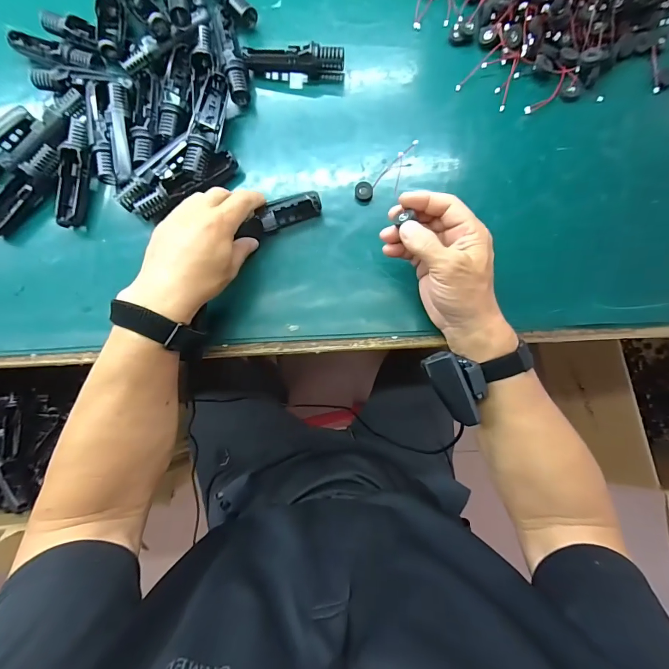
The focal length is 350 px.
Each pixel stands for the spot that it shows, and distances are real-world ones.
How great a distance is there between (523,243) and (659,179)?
17.0 cm

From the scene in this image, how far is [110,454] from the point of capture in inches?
11.86

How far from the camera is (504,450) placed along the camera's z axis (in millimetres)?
335

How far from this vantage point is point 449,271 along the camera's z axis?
296mm

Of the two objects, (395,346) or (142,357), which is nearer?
(142,357)

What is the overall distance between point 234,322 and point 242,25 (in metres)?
0.37

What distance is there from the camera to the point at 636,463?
2.590 feet

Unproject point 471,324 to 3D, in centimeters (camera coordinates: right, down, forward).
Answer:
(12.5, -1.0, 31.3)

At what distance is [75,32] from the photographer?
1.378ft

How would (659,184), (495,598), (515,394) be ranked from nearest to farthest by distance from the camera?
(495,598) < (515,394) < (659,184)

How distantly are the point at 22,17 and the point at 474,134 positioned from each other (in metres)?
0.65

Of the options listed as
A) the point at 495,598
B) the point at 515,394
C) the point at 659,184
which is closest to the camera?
the point at 495,598

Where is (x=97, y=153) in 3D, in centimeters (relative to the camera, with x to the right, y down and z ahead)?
(-26.9, -20.5, 39.8)

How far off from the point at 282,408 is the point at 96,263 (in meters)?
0.33

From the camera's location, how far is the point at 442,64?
41.3cm

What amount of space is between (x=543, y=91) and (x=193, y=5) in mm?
429

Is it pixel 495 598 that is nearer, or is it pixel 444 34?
pixel 495 598

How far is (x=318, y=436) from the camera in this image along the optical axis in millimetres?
570

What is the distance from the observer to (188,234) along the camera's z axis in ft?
1.04

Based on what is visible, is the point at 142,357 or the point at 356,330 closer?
the point at 142,357

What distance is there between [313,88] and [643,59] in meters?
0.39

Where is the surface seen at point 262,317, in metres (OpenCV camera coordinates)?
(-0.080, -0.020, 0.394)

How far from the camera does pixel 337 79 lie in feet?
1.39
